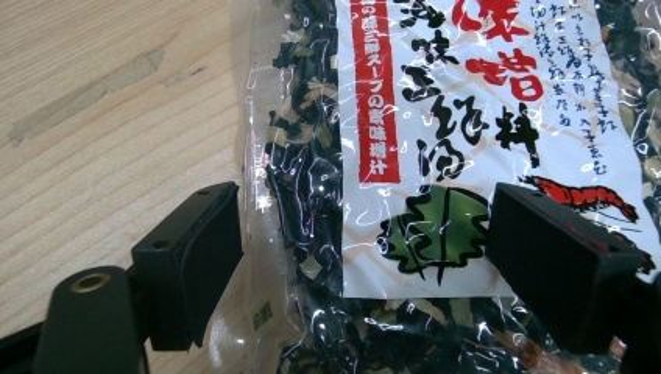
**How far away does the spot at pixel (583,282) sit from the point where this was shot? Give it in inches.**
2.6 inches

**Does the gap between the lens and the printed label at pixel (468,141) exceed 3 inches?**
yes

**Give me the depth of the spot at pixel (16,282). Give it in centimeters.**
10.8 centimeters

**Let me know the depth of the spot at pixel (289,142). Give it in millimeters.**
111 millimeters

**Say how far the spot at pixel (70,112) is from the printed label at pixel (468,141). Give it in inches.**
5.7 inches

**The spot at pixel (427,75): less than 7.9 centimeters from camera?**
no

